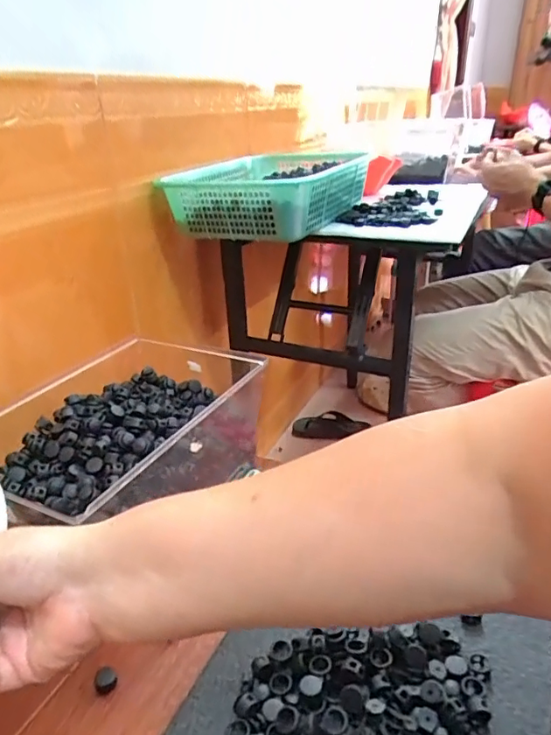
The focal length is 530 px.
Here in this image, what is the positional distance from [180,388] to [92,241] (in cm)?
44.6

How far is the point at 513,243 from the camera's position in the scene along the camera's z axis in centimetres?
232.0

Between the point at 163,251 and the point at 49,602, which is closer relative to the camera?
the point at 49,602

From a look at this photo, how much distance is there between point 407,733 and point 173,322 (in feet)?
3.019

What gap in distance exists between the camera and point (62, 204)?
0.889 meters

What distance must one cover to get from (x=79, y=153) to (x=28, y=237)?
185 millimetres

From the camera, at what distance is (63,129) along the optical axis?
31.44 inches

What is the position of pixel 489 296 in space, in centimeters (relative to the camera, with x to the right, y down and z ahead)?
(50.9, -17.0, 125.2)

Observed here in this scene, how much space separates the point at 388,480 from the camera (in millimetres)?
261

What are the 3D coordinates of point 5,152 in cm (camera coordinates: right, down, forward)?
(-40.7, -32.4, 79.4)

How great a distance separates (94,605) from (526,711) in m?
0.321

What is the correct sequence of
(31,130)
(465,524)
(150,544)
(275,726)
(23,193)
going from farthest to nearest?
(23,193) > (31,130) > (275,726) > (150,544) > (465,524)

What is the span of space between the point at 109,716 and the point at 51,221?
0.775 metres

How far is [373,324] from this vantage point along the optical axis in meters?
2.649

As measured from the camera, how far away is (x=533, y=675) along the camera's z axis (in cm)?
40.1

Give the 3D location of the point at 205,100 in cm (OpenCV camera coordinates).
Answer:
(-16.1, -62.0, 121.9)

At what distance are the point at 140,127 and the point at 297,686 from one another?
3.802 ft

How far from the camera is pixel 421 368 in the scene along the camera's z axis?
108.6 centimetres

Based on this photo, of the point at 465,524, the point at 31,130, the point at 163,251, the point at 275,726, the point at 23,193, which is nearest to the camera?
the point at 465,524

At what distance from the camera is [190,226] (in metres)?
0.978

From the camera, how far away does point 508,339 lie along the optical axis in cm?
101.2

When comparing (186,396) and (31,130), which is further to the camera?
(31,130)
